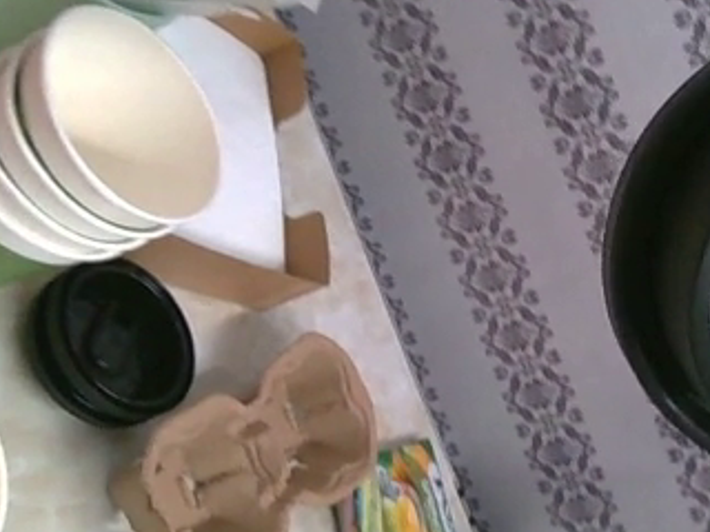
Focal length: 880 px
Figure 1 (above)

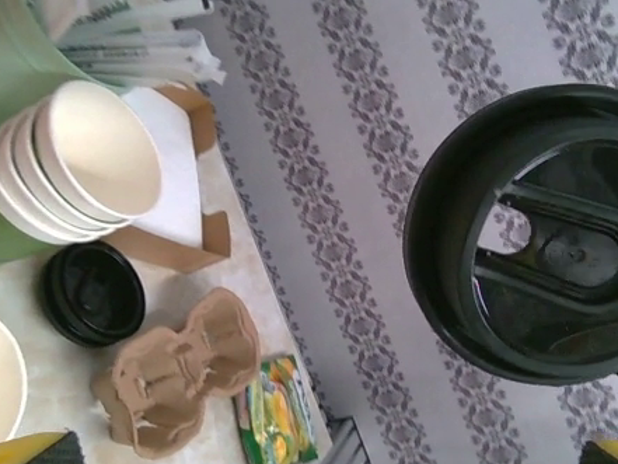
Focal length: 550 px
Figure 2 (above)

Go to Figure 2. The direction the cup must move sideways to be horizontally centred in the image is right.
